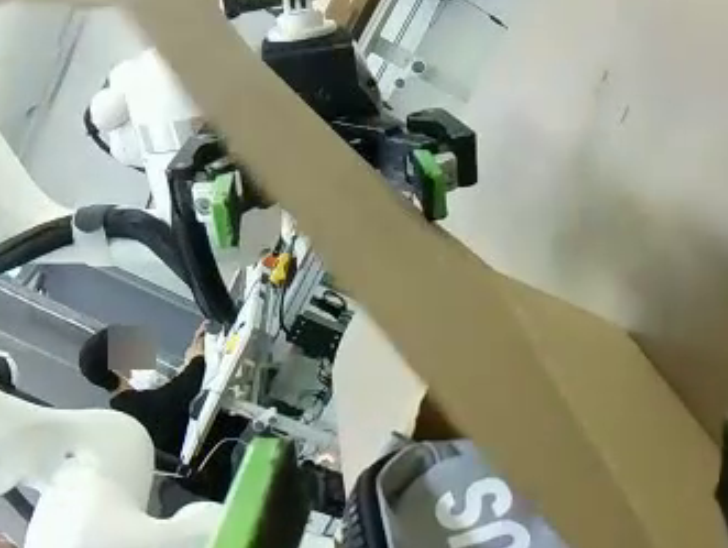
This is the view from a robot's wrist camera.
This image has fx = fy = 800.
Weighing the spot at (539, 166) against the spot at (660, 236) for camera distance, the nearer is the spot at (660, 236).
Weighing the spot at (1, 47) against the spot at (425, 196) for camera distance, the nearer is the spot at (425, 196).
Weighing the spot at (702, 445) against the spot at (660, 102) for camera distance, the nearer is the spot at (702, 445).
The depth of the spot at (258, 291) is 2.428 metres.
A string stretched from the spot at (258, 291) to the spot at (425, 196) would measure 2.096 metres.
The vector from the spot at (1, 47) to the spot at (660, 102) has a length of 4.548 metres.
